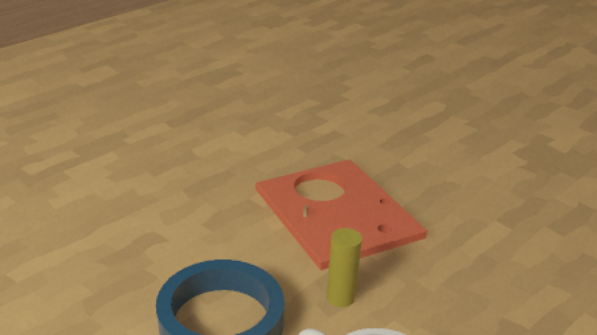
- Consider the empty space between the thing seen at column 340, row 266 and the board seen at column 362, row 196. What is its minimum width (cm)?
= 2.5
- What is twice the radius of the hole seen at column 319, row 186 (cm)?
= 5.2
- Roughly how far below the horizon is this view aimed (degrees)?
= 32
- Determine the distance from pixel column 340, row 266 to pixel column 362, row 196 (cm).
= 15.3
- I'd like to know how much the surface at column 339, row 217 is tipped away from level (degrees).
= 0
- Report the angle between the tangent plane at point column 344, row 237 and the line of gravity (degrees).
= 90
